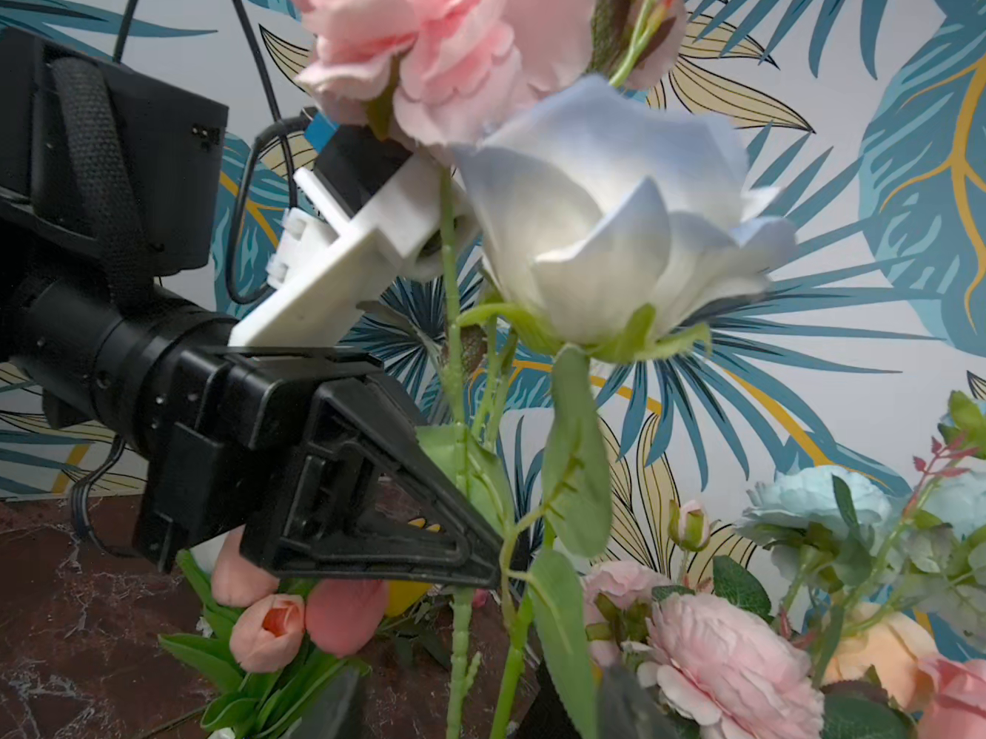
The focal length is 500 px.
Was the camera aimed too far right to have the pink peony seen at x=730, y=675 centred?
Answer: No.
Which side border of the image, right or left, has less space between it and the pink peony?
Answer: Right.
